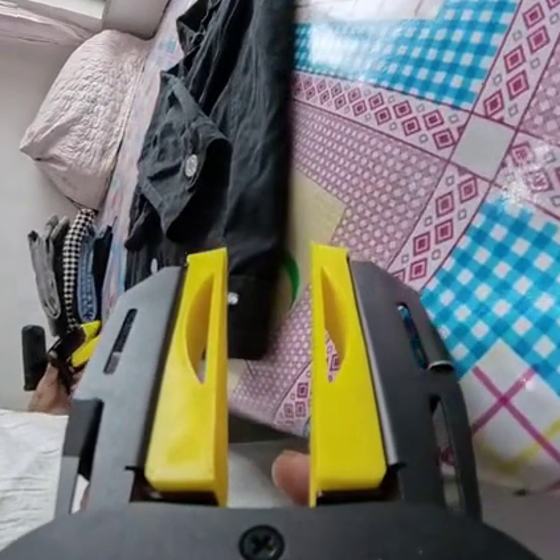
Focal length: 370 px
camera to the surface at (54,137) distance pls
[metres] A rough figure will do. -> 1.99 metres.
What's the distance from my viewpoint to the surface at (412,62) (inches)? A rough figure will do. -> It's roughly 6 inches from the lens.
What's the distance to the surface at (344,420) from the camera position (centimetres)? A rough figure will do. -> Its depth is about 7 centimetres.
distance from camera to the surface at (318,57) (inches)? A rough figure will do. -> The surface at (318,57) sits about 9 inches away.
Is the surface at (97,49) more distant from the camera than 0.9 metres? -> yes
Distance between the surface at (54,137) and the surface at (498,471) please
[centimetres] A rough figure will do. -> Just about 257 centimetres.
